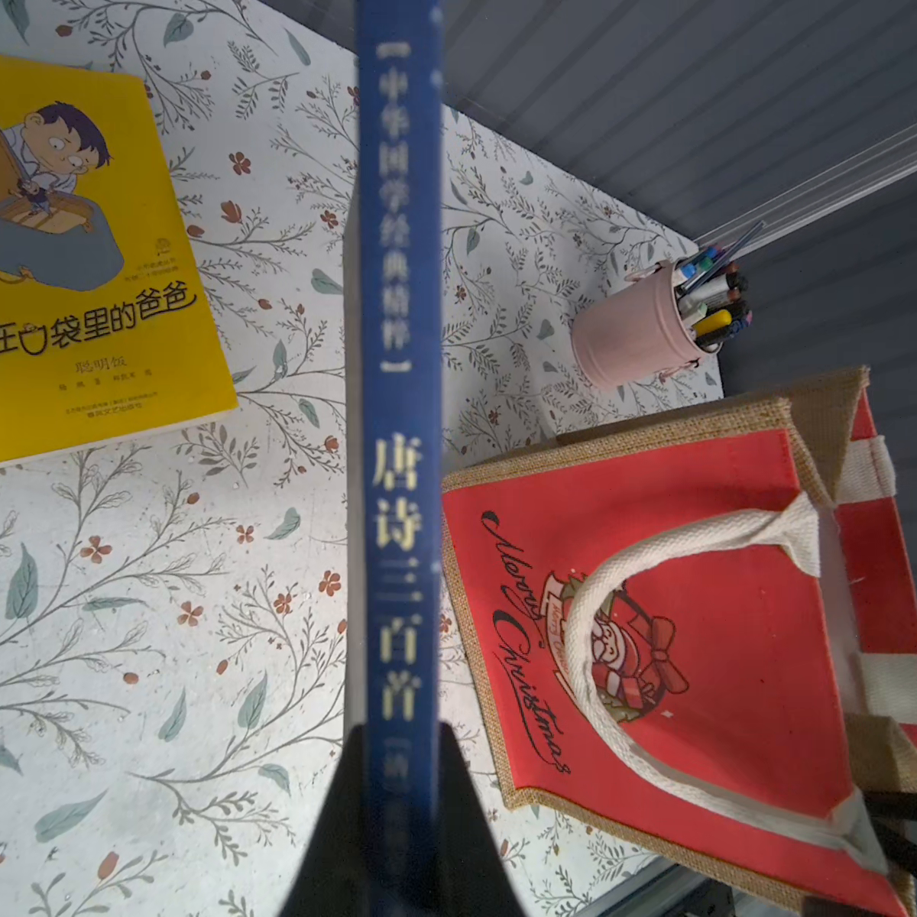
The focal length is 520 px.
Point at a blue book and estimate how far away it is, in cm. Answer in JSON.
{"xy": [414, 578], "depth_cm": 6.0}
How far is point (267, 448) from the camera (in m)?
0.351
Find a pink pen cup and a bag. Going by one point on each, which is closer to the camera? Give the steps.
Pink pen cup: pixel (628, 335), depth ≈ 51.5 cm
Bag: pixel (679, 575), depth ≈ 27.1 cm
Depths: 27.1 < 51.5
Closer to the camera: bag
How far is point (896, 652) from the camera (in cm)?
31.6
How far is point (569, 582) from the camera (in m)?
0.320
